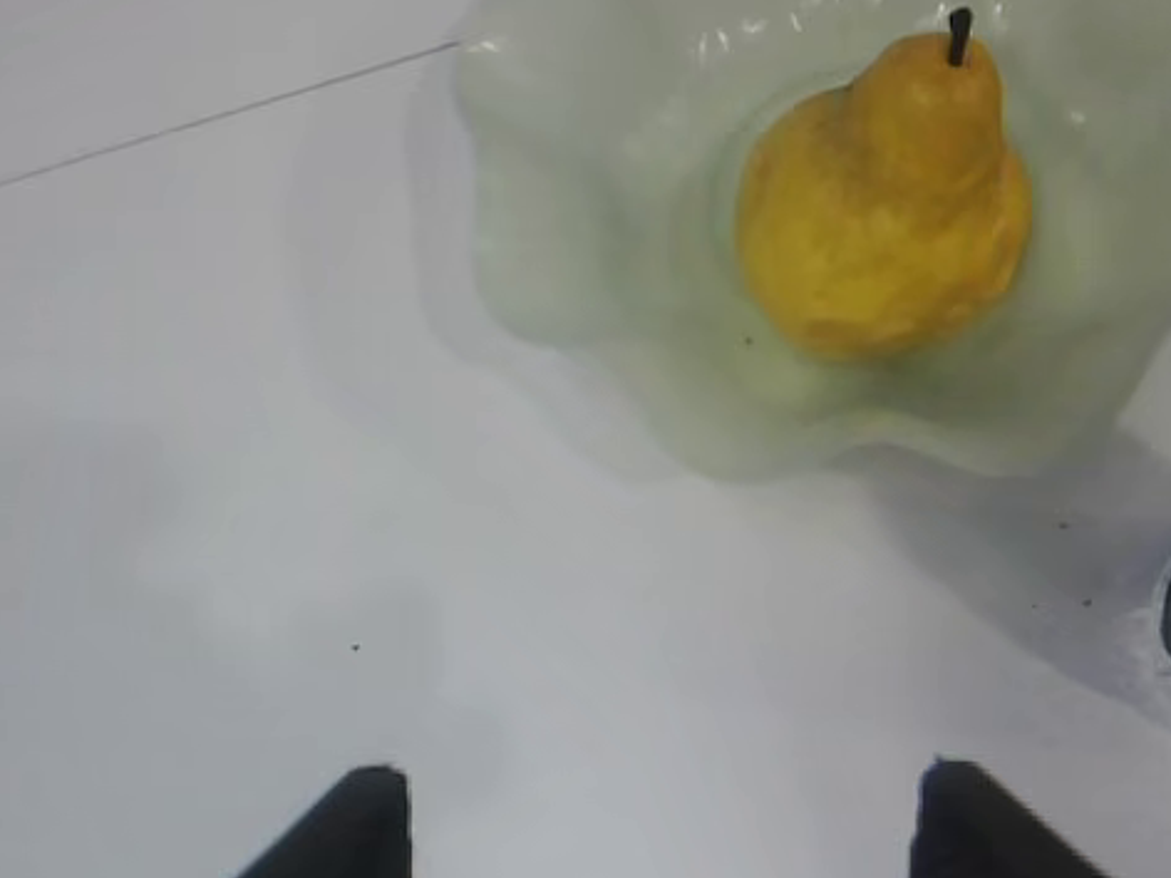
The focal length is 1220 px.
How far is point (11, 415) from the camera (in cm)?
38.4
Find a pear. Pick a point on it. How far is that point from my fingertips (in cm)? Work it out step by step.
Where the fingertips would meet: at (659, 852), depth ≈ 12.0 cm
Pear: at (884, 199), depth ≈ 28.4 cm
Forward = object depth − fingertip depth = 28.4 − 12.0 = 16.4 cm
Right of the fingertips ≈ 5.5 cm
Down from the fingertips ≈ -10.9 cm
Straight-line distance = √(forward² + right² + down²) = √(16.4² + 5.5² + (-10.9)²) = 20.4 cm
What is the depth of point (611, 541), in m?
0.339
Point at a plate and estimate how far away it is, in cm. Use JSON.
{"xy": [589, 224], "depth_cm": 34.8}
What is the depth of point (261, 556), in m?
0.354
